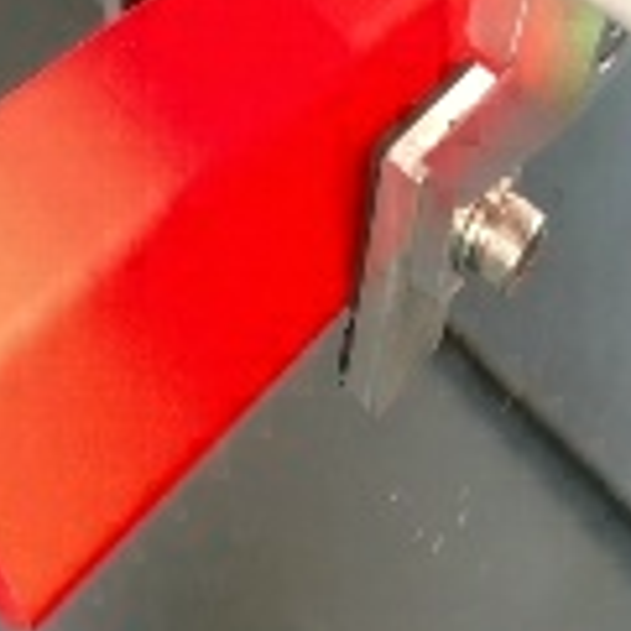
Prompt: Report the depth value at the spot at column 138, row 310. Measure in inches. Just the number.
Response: 4.2

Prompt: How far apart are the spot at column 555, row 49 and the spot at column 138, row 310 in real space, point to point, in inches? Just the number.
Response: 2.3

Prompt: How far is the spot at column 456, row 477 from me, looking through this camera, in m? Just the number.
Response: 0.303

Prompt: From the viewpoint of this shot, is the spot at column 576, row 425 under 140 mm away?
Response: no

